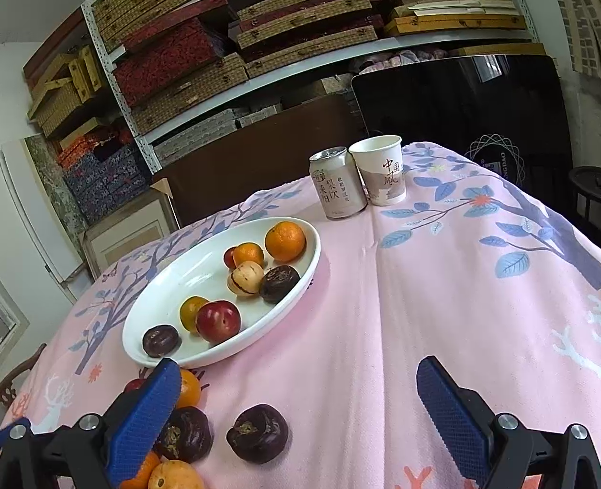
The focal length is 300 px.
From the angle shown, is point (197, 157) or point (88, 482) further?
point (197, 157)

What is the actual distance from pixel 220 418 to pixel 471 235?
10.78 inches

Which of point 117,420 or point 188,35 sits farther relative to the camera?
point 188,35

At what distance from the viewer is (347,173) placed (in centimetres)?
38.1

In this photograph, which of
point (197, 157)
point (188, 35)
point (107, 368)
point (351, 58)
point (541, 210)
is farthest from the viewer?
point (197, 157)

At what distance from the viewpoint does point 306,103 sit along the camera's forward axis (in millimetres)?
1056

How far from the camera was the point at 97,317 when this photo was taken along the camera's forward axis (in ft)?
1.46

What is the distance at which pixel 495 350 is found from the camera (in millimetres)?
150

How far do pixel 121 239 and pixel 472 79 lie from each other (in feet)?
5.52

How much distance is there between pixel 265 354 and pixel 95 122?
1662 millimetres

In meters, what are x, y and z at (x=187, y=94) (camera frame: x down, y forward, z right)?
(-0.626, 1.036, -0.458)

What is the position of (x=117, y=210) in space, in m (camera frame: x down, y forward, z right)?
(-0.193, 1.260, -0.908)

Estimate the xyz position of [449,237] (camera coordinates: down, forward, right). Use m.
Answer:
(-0.010, 0.266, 0.147)

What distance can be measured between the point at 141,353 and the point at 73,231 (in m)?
1.52

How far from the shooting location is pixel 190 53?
0.89 m

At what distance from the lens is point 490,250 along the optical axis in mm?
220

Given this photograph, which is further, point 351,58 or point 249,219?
point 351,58

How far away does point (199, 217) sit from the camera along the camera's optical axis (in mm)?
1239

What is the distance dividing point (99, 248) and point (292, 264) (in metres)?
1.39

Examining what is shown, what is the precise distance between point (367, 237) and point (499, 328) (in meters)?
0.20

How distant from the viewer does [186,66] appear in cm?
91.9

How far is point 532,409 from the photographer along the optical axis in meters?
0.11

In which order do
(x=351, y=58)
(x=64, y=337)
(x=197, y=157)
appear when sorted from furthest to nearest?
(x=197, y=157) → (x=351, y=58) → (x=64, y=337)
